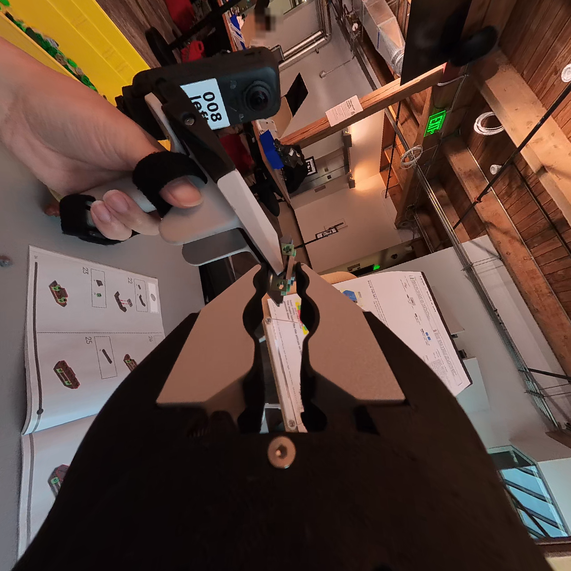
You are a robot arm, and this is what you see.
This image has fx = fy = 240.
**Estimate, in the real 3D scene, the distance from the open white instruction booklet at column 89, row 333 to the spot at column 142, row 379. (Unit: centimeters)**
30.3 centimetres

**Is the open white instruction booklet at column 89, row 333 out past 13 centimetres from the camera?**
Yep

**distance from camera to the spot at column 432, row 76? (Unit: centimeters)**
289.7 centimetres

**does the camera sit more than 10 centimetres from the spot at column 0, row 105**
Yep

